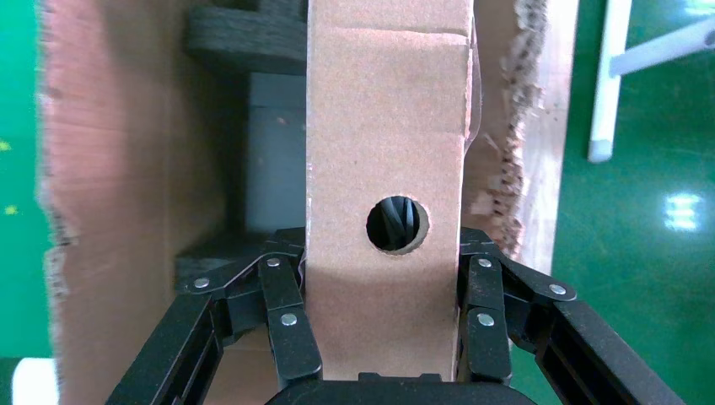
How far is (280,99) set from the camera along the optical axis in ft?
1.481

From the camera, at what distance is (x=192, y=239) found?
1.368 ft

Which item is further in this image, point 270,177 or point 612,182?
point 612,182

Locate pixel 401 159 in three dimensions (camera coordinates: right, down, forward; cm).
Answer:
(1.3, -1.5, 11.5)

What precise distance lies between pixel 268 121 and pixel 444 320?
403 mm

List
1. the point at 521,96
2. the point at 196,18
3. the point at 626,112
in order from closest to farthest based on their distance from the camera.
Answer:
the point at 521,96 → the point at 196,18 → the point at 626,112

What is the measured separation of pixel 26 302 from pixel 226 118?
0.304 meters

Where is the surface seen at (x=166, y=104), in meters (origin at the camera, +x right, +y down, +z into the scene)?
(-0.188, -0.099, 0.355)

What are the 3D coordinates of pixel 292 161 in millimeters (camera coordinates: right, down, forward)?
(-87, -59, 480)

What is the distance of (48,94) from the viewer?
0.765 feet

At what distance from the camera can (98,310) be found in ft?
0.933

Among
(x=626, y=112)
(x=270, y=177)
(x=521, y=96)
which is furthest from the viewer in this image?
(x=626, y=112)

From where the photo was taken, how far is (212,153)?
1.470 ft

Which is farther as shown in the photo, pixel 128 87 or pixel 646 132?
pixel 646 132

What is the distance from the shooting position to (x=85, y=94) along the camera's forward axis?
0.855 ft

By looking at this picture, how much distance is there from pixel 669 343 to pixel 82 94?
5.725 feet

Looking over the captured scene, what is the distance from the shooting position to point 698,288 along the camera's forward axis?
1.249 meters

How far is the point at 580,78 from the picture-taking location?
3.819 feet

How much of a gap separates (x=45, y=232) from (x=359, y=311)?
1.435 feet

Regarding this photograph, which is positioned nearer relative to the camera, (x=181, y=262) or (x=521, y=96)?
(x=521, y=96)

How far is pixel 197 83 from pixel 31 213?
8.78 inches

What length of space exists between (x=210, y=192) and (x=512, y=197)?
0.346 m

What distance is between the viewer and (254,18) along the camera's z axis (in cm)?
36.6
